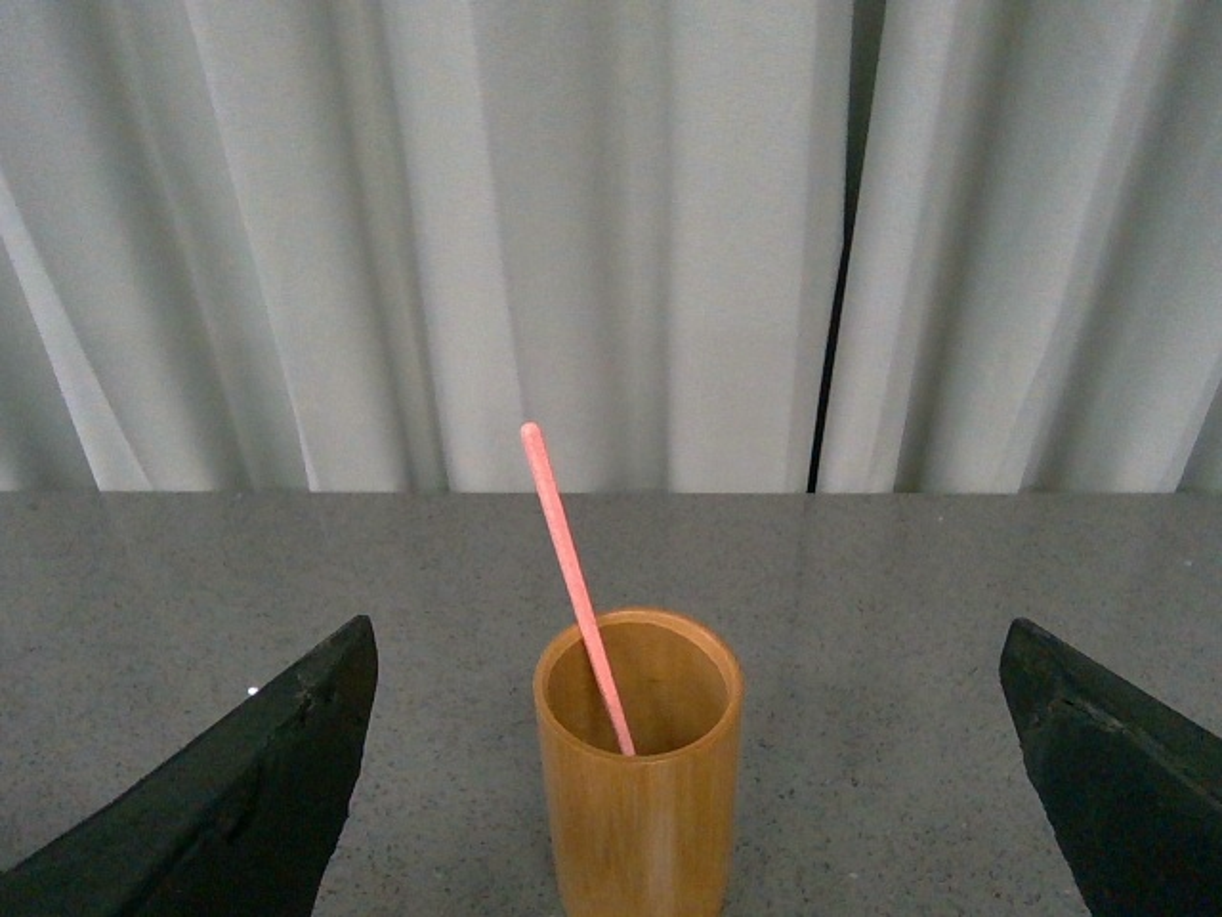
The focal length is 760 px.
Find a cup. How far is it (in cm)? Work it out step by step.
Pixel: (642, 822)
Opposite edges: (543, 762), (736, 762)
Size in the image = 736 − 543 = 193 px
Actual size ≈ 7.4 cm
Depth = focal length × actual size ÷ size in the image = 760 × 7.4 ÷ 193 = 29.1 cm
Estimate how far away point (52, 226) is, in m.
0.54
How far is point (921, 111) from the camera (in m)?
0.50
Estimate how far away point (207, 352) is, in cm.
66.3
